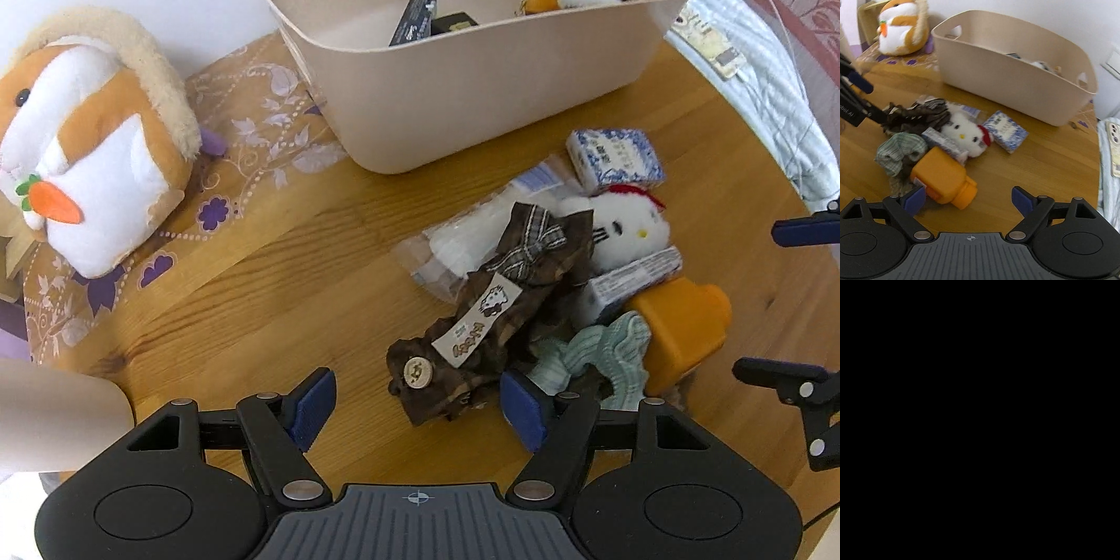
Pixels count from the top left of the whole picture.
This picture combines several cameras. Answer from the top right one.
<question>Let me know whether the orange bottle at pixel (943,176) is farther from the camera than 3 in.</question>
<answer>yes</answer>
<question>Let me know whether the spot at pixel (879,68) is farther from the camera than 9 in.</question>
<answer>yes</answer>
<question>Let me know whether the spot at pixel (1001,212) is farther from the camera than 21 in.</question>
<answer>no</answer>
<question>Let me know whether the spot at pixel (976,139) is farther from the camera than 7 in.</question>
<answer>yes</answer>
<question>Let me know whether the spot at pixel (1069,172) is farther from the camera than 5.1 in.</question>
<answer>yes</answer>
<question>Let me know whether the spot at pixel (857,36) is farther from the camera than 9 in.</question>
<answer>yes</answer>
